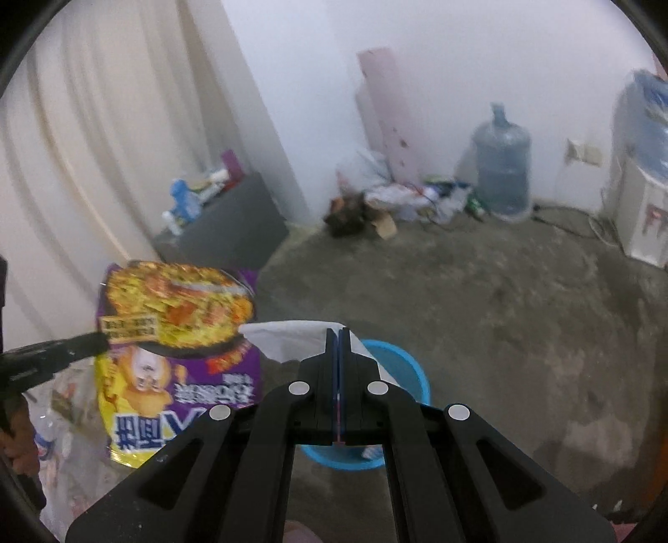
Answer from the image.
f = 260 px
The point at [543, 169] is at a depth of 792 mm.
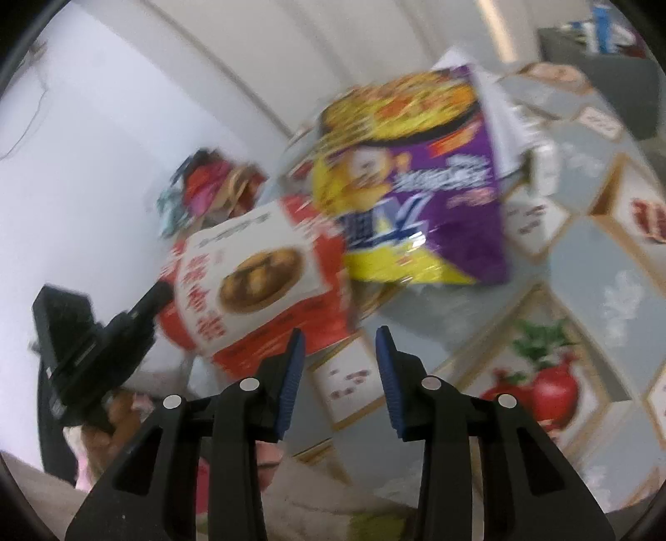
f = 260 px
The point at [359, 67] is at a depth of 841 mm.
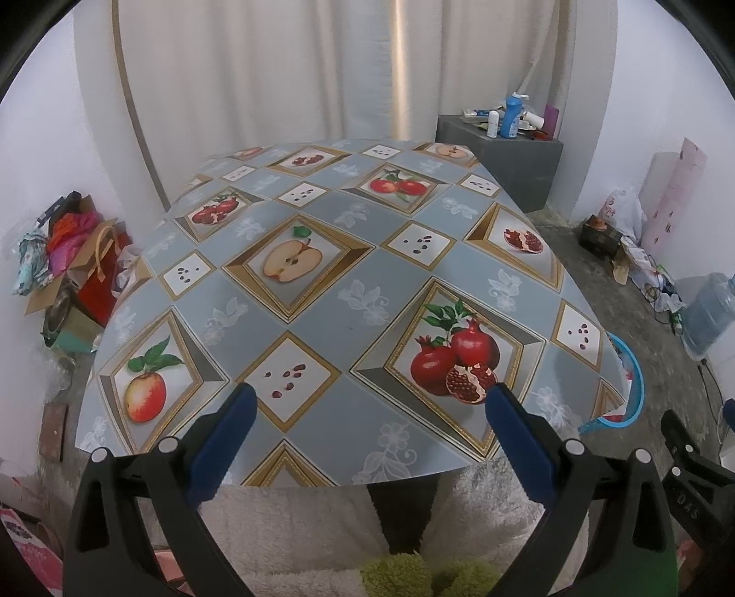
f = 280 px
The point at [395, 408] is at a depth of 205 mm.
